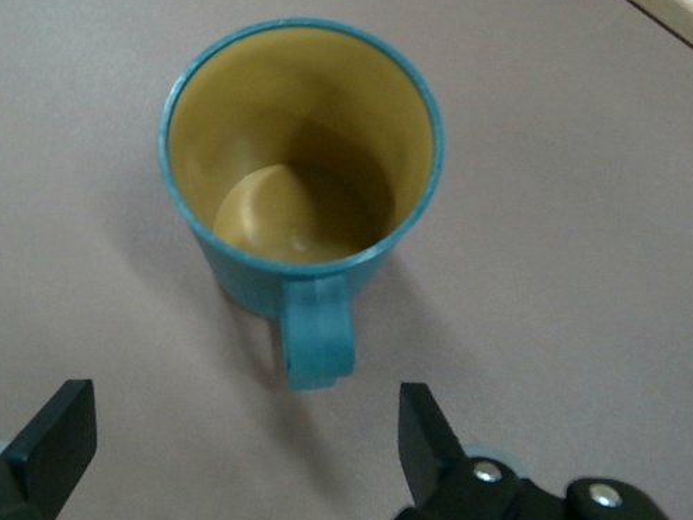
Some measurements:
Measured at the fingertips, my distance to the cup at pixel (x=302, y=140) is 12 cm.
